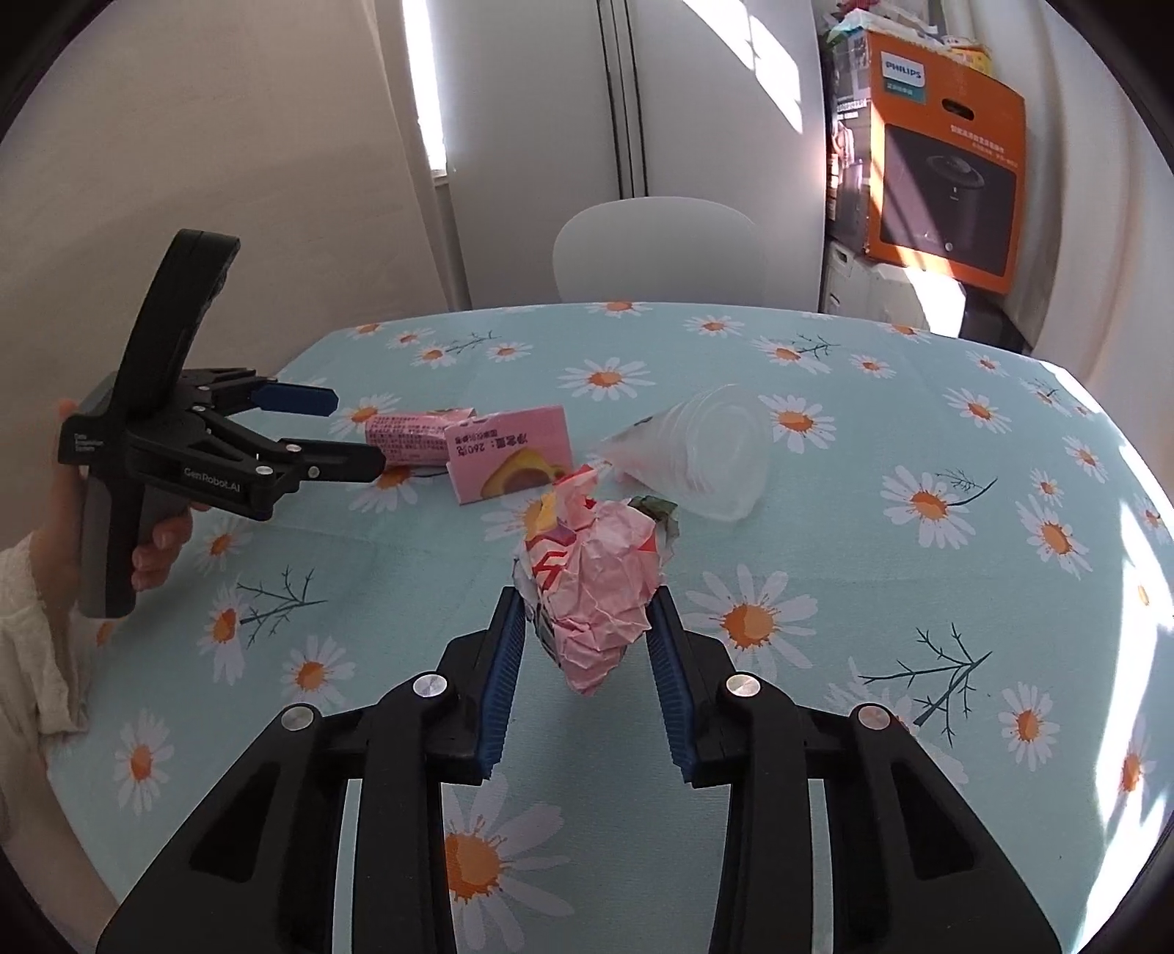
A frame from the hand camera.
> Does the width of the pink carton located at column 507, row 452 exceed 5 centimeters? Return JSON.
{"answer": false}
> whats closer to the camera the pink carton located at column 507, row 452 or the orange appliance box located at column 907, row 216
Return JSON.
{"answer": "pink carton"}
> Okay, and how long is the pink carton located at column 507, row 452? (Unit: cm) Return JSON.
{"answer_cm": 6.1}
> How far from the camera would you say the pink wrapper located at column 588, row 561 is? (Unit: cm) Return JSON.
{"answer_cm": 10.6}
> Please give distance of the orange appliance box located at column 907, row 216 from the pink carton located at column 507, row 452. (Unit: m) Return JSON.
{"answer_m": 0.965}
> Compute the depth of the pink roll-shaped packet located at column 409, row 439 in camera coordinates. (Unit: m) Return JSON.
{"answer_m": 0.236}
